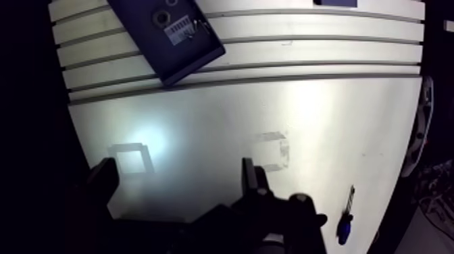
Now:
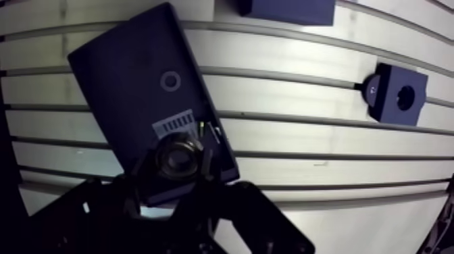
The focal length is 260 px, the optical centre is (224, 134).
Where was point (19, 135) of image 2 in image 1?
[68, 64]
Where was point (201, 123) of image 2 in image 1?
[195, 21]
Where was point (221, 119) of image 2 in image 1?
[208, 19]
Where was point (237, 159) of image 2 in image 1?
[224, 45]
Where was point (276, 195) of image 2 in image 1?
[260, 71]
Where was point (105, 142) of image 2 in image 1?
[136, 49]
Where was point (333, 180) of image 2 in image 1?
[300, 56]
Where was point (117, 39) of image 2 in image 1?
out of view
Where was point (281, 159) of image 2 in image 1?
[255, 42]
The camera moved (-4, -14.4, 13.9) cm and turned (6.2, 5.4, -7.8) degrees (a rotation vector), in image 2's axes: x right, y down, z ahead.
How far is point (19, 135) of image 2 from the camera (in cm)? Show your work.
Match in image 1: (68, 64)
Lens distortion: too large to triangulate
Depth by eye ≈ 29.4 cm
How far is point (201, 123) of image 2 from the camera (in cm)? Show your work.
Match in image 1: (195, 21)
Lens distortion: too large to triangulate
Depth by eye ≈ 28.8 cm
